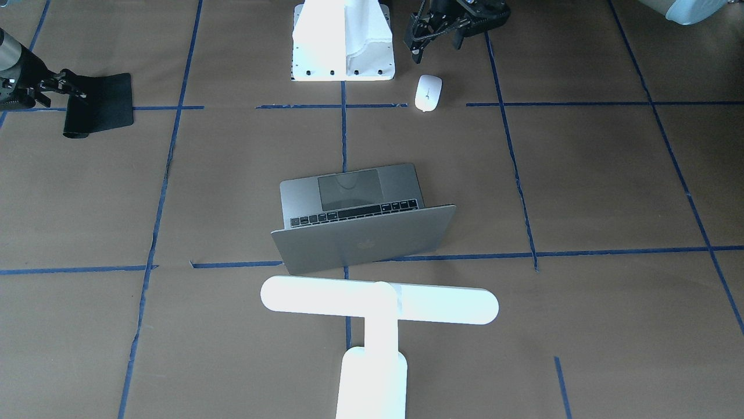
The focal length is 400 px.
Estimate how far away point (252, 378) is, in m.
0.737
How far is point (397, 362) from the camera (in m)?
0.428
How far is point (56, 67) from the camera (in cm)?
101.3
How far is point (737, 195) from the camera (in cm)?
94.5
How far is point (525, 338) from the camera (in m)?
0.786
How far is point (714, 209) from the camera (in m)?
0.924
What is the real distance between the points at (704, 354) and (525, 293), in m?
0.360
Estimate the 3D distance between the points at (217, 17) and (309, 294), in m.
0.963
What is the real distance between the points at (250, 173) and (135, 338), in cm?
40.0
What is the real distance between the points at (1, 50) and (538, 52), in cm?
119.5
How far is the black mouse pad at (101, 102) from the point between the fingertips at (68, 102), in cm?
6.7
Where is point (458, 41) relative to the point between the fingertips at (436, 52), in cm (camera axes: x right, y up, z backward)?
4.2, 2.0, 0.5
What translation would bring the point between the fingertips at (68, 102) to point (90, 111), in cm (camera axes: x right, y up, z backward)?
2.2, -1.1, -4.2
